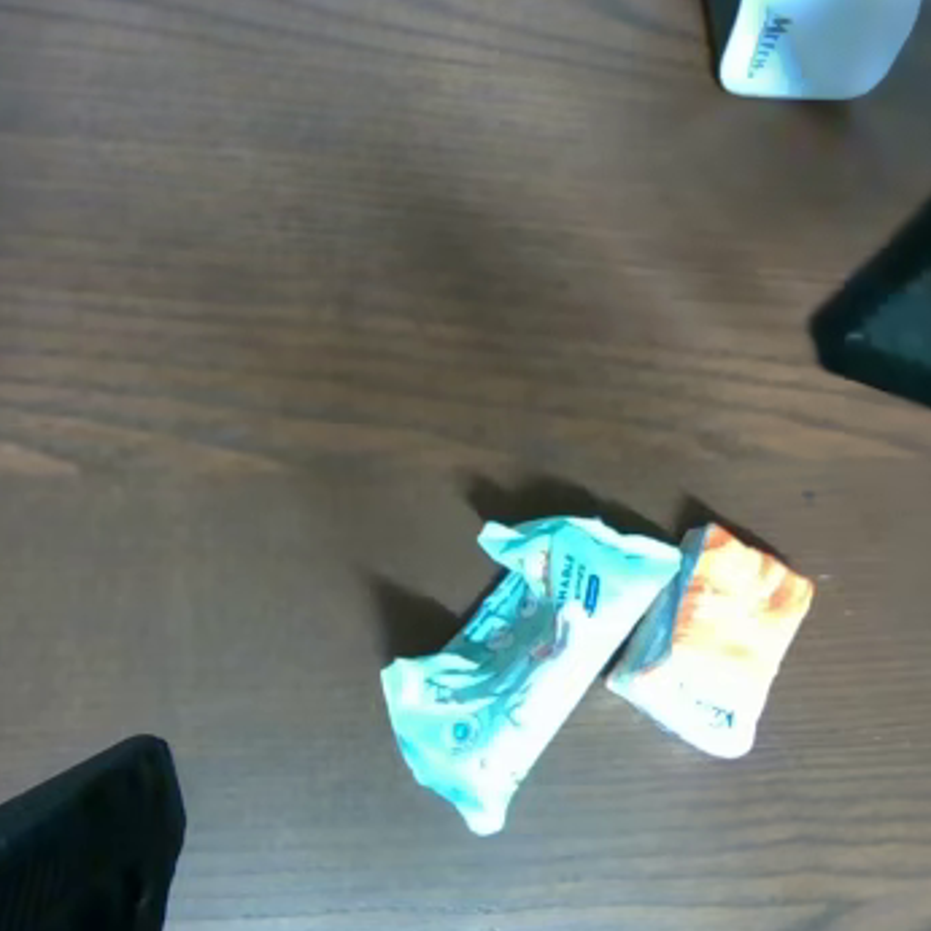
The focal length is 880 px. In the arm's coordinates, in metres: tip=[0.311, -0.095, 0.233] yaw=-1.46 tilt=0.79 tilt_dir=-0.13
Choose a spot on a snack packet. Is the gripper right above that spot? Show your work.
Snack packet: at (481, 697)
Where the gripper would land: (442, 761)
Error right in the image: about 0.012 m
Error up in the image: about 0.021 m
Image right, in the arm's axes = (cos(yaw), sin(yaw)) = (cos(-1.46), sin(-1.46)) = (0.111, -0.994)
Image up, in the arm's axes = (-sin(yaw), cos(yaw)) = (0.994, 0.111)
Move = error right * image right + error up * image up = 0.012 * (0.111, -0.994) + 0.021 * (0.994, 0.111) = (0.022, -0.010) m
Target = tip + move = (0.311, -0.095) + (0.022, -0.010) = (0.333, -0.105) m
Length of the move = sqrt(0.022^2 + (-0.010)^2) = 0.024 m
Lined up (within 0.02 m)? 0.024 >= 0.02, so no
